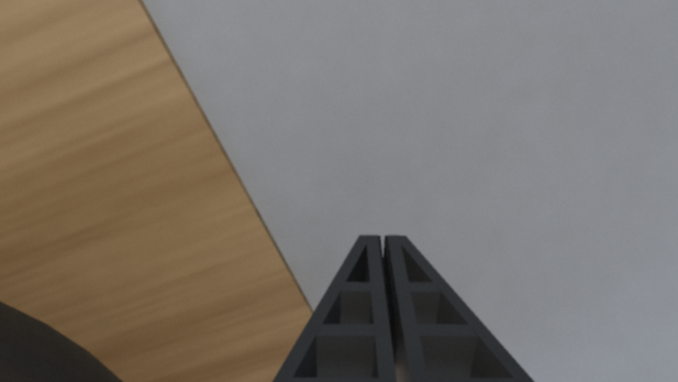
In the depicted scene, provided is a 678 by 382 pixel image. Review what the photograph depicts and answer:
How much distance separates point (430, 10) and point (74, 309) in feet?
0.376

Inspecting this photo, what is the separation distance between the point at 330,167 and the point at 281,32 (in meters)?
0.033

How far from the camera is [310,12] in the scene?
106 mm

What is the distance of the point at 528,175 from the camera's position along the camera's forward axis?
0.415 ft

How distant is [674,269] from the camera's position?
14.3cm

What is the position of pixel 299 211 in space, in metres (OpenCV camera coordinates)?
(-0.010, 0.005, 0.129)

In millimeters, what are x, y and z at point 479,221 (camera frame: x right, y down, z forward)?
(35, 8, 132)

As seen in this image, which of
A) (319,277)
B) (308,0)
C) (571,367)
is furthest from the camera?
(571,367)

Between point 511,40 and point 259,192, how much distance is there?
0.065 metres

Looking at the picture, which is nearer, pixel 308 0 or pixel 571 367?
pixel 308 0

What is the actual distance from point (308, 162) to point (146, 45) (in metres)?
0.042

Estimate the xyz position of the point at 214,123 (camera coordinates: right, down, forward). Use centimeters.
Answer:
(-2.7, -1.5, 11.6)

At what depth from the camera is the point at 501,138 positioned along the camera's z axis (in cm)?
12.1

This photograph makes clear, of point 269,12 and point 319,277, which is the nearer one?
point 269,12

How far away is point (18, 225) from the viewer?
4.89 inches

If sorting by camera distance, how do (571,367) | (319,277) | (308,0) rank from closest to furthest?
(308,0)
(319,277)
(571,367)

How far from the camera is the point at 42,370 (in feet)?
0.296

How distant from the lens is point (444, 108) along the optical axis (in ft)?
0.384

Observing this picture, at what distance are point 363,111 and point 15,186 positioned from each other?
8.0 cm

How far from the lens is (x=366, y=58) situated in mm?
111

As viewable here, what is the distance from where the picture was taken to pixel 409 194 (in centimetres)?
12.7

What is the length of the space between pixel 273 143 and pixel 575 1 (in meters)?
0.070
